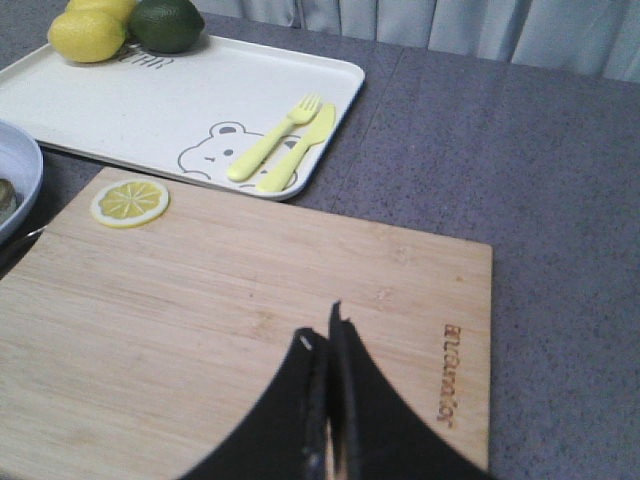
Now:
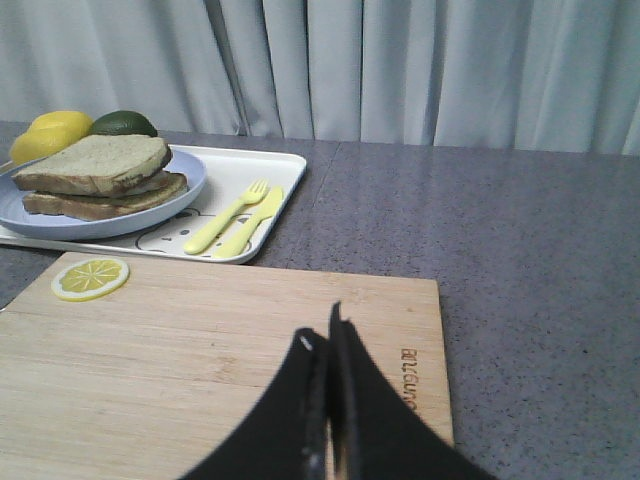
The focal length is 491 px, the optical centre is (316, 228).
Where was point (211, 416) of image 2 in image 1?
[246, 377]
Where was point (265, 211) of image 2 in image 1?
[315, 135]
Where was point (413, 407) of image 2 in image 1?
[451, 392]
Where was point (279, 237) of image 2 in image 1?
[327, 169]
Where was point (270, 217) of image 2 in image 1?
[319, 143]
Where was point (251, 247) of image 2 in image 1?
[297, 180]
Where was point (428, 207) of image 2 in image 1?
[494, 146]
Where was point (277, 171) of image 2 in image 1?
[331, 83]
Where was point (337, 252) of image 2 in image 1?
[388, 194]
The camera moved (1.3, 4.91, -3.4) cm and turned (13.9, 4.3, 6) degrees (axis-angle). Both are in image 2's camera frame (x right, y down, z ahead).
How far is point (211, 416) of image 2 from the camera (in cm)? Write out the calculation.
In image 1: (246, 377)
Lens distortion: small
Corrected for the turn = (246, 377) rotated by (-13.9, -4.3, -6) degrees = (222, 533)
Shift in y = 533 - 416 = 117 px
Pixels from centre = 533 - 228 = 305 px
Depth = (focal length * move down - pixels from centre * move ahead) / shift = (491 * 4.91 - 305 * (-3.4)) / 117 = (2410.81 - (-1037)) / 117 = 3447.81 / 117 = 29.5 cm
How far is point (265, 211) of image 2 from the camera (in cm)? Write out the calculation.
In image 1: (315, 135)
Lens distortion: small
Corrected for the turn = (315, 135) rotated by (-13.9, -4.3, -6) degrees = (275, 257)
Shift in y = 257 - 211 = 46 px
Pixels from centre = 257 - 228 = 29 px
Depth = (focal length * move down - pixels from centre * move ahead) / shift = (491 * 4.91 - 29 * (-3.4)) / 46 = (2410.81 - (-98.6)) / 46 = 2509.41 / 46 = 54.6 cm
